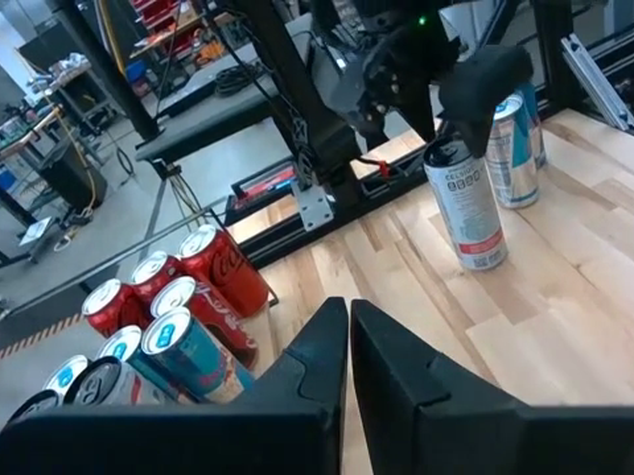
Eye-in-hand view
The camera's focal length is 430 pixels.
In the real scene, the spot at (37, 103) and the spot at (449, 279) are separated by 520.2 centimeters, point to point.
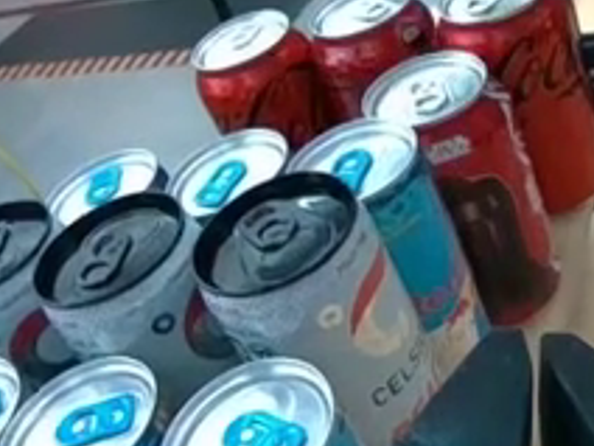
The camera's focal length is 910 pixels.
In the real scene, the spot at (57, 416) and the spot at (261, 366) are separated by 6.7 centimeters, point to point.
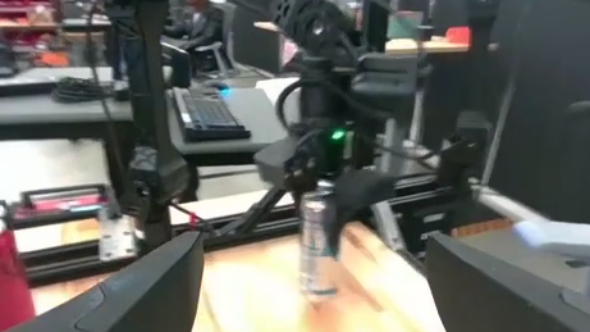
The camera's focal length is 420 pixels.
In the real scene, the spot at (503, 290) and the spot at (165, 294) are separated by 6.2 centimeters, point to point.
